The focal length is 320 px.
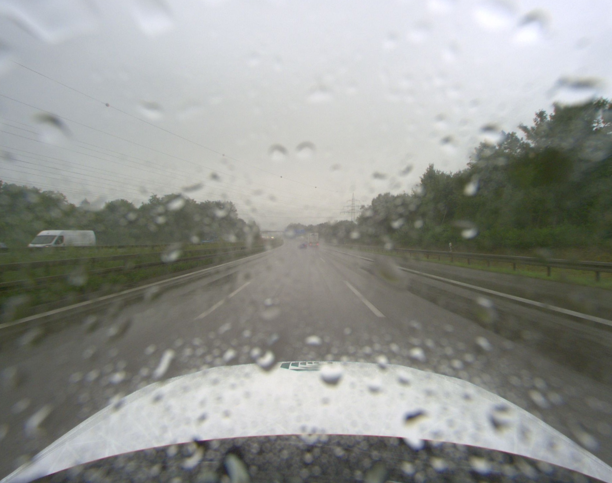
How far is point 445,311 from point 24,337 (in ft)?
32.6

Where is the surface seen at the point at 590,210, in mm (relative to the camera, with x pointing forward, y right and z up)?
(19459, 17184, 1824)

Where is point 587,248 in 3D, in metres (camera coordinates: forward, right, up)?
(16.07, 14.05, -0.33)

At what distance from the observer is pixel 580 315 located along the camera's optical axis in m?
6.25

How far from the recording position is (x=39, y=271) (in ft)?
28.3

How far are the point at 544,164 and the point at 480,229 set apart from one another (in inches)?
274

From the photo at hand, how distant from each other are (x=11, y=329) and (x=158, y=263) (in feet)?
26.4

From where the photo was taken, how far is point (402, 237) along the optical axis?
145 ft

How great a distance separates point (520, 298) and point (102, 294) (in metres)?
12.2

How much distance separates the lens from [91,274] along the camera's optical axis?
10.2 m

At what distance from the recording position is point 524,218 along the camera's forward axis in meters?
23.6

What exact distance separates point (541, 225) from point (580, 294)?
16.0m

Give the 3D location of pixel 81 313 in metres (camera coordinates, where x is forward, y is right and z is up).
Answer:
(9.92, -7.06, -2.23)

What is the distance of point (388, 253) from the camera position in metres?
33.5

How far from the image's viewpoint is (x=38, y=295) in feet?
26.7

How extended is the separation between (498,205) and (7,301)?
3088cm

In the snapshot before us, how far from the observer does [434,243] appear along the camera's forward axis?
35343 millimetres

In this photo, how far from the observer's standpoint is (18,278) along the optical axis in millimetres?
7978

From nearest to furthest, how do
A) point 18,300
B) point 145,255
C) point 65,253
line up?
point 18,300 → point 65,253 → point 145,255

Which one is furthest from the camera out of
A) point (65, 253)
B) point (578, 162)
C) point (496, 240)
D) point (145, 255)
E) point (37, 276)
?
point (496, 240)

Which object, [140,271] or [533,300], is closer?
[533,300]

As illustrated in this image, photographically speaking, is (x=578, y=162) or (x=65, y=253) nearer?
(x=65, y=253)
